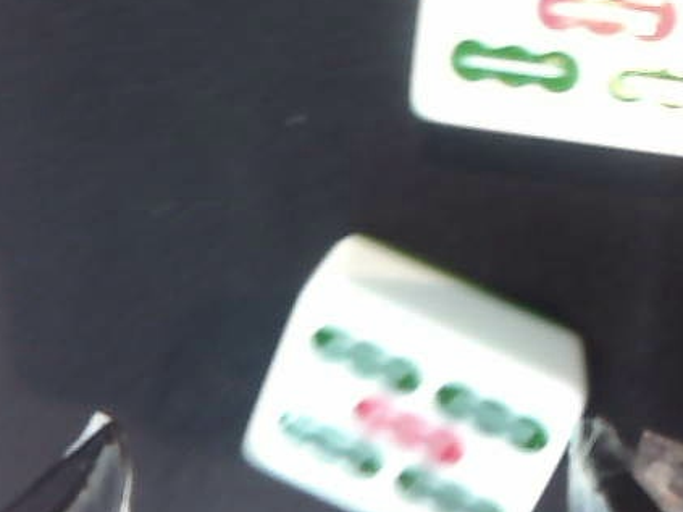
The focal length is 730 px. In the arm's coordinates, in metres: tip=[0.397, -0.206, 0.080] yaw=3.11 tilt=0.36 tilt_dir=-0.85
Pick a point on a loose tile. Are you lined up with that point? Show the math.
Loose tile: at (415, 406)
Spot straight below the gripper: (380, 391)
Gap right in the picture ≈ 0.005 m
Gap up in the picture ≈ -0.002 m
Picture right, in the arm's axes = (cos(yaw), sin(yaw)) = (cos(3.11), sin(3.11)) = (-1.000, 0.032)
Picture up, in the arm's axes = (-sin(yaw), cos(yaw)) = (-0.032, -1.000)
Move = gap right × picture right + gap up × picture up = 0.005 × (-1.000, 0.032) + (-0.002) × (-0.032, -1.000) = (-0.005, 0.002) m
Target = tip + move = (0.397, -0.206) + (-0.005, 0.002) = (0.392, -0.204) m
Distance to move = √((-0.005)² + 0.002²) = 0.005 m
Lined up (within 0.02 m)? 0.005 < 0.02, so yes
